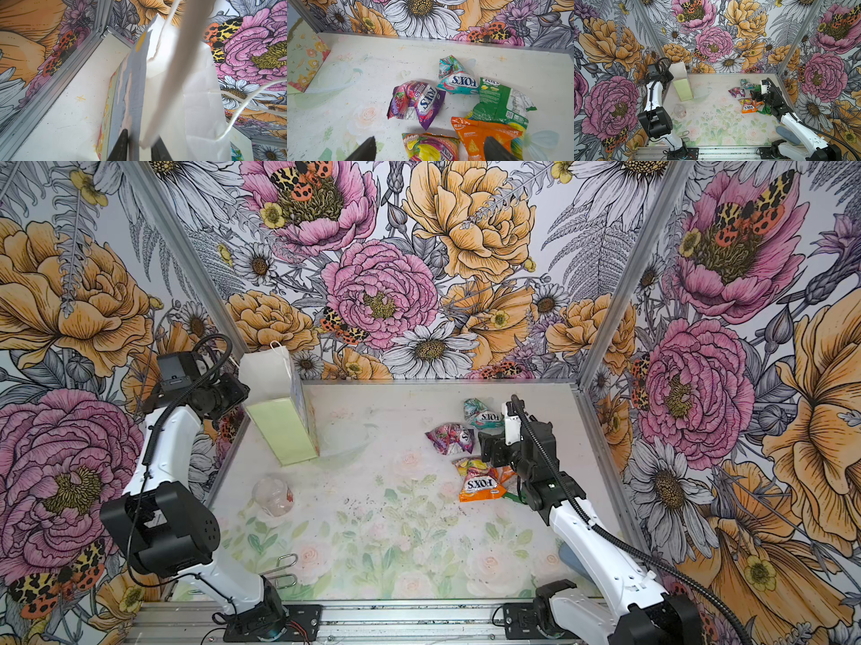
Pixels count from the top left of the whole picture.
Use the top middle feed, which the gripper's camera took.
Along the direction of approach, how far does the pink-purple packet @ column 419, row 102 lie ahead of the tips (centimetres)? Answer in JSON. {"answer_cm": 17.0}
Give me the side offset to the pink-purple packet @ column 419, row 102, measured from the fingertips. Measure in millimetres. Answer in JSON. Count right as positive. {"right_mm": -21}
